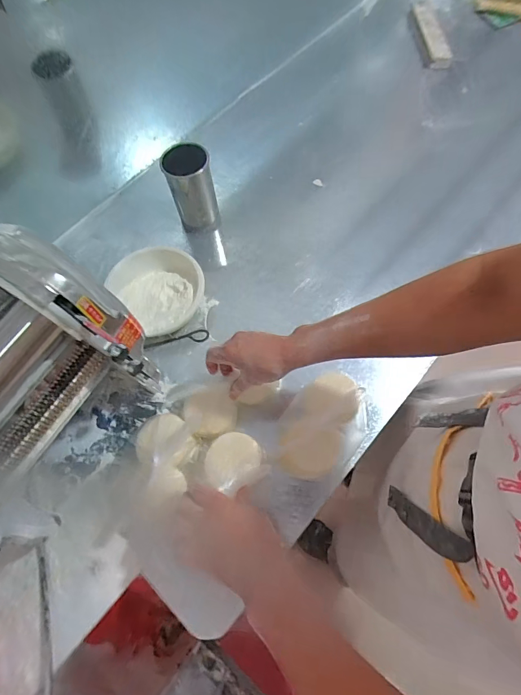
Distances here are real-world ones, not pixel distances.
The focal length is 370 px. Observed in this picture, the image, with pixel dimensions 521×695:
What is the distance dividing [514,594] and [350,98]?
1.187 metres

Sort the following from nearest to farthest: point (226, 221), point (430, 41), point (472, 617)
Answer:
point (472, 617) → point (226, 221) → point (430, 41)

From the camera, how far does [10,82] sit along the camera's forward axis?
0.855m

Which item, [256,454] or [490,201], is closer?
[256,454]

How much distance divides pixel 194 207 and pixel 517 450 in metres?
0.705

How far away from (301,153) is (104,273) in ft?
2.009

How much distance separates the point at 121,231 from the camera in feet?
2.833

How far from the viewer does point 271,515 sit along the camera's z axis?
2.031ft

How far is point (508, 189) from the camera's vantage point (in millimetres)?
934

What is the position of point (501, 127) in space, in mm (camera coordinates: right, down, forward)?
(593, -540, 920)

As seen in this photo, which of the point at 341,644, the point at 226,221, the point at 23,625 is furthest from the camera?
the point at 226,221

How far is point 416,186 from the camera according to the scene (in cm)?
92.1

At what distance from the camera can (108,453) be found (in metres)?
0.664

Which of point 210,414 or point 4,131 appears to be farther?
point 4,131

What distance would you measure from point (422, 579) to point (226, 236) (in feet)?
2.412

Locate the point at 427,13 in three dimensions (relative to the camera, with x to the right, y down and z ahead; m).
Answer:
(0.500, -0.999, 1.120)

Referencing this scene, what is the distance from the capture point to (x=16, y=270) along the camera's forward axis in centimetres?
36.7

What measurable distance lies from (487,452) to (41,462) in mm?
678

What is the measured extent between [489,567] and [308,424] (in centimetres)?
32.4

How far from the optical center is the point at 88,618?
56.0 cm

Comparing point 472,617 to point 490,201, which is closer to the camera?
point 472,617

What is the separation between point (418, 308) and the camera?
0.414 metres

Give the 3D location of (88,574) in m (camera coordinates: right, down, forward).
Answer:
(-0.272, 0.360, 0.593)
